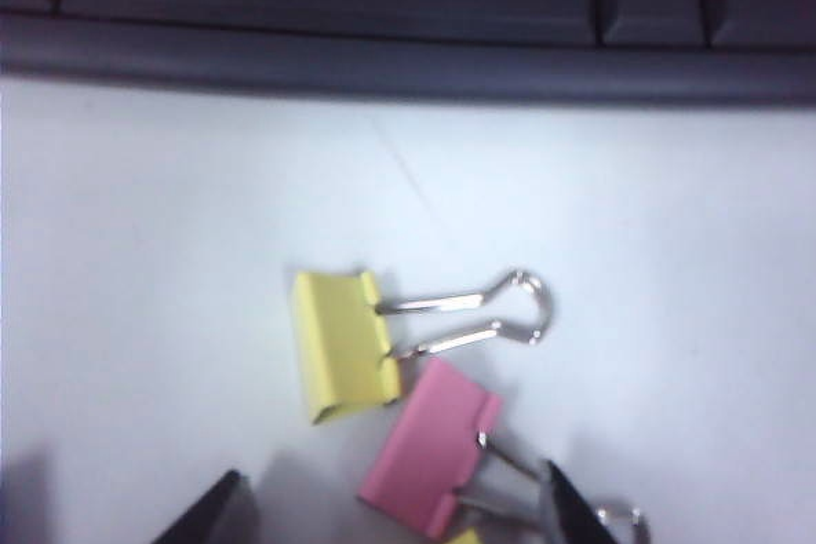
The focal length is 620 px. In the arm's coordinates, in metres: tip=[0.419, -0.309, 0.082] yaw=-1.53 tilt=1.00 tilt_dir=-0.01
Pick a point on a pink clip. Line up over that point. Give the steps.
Pink clip: pixel (429, 446)
Going straight down, the gripper lands at: (391, 491)
Gap right in the picture ~ 0.005 m
Gap up in the picture ~ 0.005 m
Picture right, in the arm's axes = (cos(yaw), sin(yaw)) = (cos(-1.53), sin(-1.53)) = (0.041, -0.999)
Picture up, in the arm's axes = (-sin(yaw), cos(yaw)) = (0.999, 0.041)
Move = gap right * picture right + gap up * picture up = 0.005 * (0.041, -0.999) + 0.005 * (0.999, 0.041) = (0.005, -0.005) m
Goal = tip + move = (0.419, -0.309) + (0.005, -0.005) = (0.424, -0.314) m
Length of the move = sqrt(0.005**2 + (-0.005)**2) = 0.007 m
Lined up before moving (within 0.02 m)? 0.007 < 0.02, so yes
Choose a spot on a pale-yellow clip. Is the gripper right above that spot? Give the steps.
Pale-yellow clip: pixel (345, 342)
Going straight down, the gripper lands at: (391, 491)
Gap right in the picture ~ -0.008 m
Gap up in the picture ~ 0.019 m
Picture right, in the arm's axes = (cos(yaw), sin(yaw)) = (cos(-1.53), sin(-1.53)) = (0.041, -0.999)
Picture up, in the arm's axes = (-sin(yaw), cos(yaw)) = (0.999, 0.041)
Move = gap right * picture right + gap up * picture up = -0.008 * (0.041, -0.999) + 0.019 * (0.999, 0.041) = (0.019, 0.009) m
Goal = tip + move = (0.419, -0.309) + (0.019, 0.009) = (0.438, -0.300) m
Length of the move = sqrt(0.019**2 + 0.009**2) = 0.021 m
Lined up (within 0.02 m)? 0.021 >= 0.02, so no
